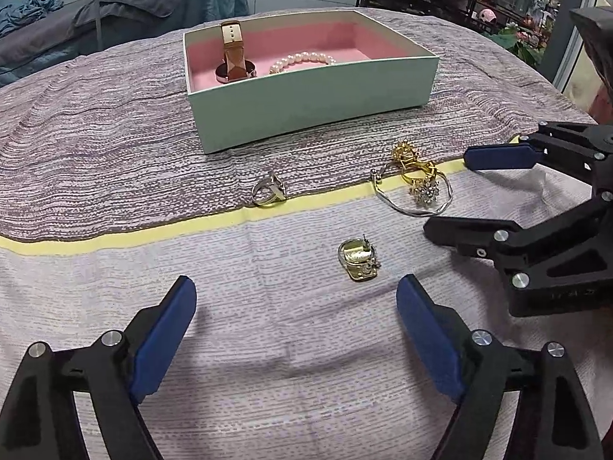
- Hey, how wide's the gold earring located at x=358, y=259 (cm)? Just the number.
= 1.9
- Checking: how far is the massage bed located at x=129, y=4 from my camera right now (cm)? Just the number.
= 59.5
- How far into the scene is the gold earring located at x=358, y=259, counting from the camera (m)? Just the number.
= 0.141
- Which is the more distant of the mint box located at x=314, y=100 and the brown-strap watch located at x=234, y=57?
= brown-strap watch
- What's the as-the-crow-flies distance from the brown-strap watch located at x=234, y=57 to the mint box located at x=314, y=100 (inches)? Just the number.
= 3.7
